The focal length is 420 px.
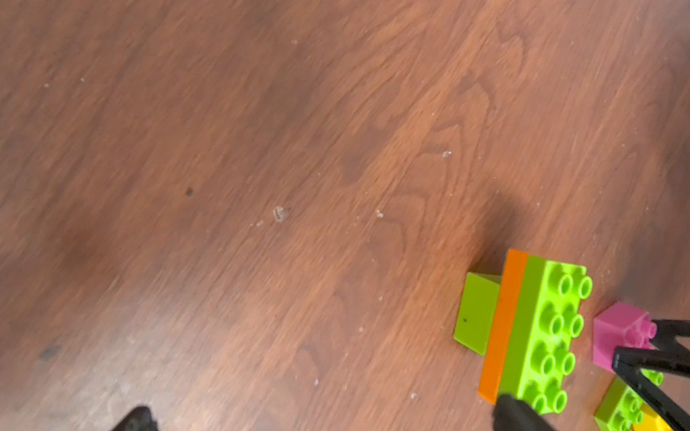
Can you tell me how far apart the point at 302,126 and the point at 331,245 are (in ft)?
0.150

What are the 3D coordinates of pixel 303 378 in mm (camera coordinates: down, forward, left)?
(60, 171, 17)

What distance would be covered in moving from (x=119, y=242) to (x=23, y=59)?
53 mm

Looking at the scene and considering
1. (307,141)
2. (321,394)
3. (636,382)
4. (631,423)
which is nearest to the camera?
(307,141)

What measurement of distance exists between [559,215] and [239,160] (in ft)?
0.630

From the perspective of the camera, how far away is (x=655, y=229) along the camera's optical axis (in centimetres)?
31.1

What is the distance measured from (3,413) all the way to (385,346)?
5.31 inches

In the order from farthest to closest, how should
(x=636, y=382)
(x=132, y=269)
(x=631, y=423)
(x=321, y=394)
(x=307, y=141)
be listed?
1. (x=631, y=423)
2. (x=636, y=382)
3. (x=321, y=394)
4. (x=307, y=141)
5. (x=132, y=269)

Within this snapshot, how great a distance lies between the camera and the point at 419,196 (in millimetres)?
187

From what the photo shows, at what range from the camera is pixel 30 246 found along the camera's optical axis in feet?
0.372

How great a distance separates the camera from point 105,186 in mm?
121

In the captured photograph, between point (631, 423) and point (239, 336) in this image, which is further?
point (631, 423)

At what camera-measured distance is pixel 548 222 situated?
241 mm

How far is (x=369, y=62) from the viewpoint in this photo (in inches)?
6.34

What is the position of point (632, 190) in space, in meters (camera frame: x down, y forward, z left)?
(-0.017, 0.285, -0.192)

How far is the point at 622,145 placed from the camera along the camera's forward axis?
0.883 ft

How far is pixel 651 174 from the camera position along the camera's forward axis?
0.970ft

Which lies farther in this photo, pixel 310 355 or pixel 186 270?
pixel 310 355

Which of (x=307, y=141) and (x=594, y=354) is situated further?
(x=594, y=354)

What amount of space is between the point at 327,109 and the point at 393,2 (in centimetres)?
5.0

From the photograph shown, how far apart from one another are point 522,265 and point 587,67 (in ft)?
0.414

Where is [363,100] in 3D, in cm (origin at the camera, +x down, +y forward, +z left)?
(-4.3, 16.2, -0.7)

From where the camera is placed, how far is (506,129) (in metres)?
0.210
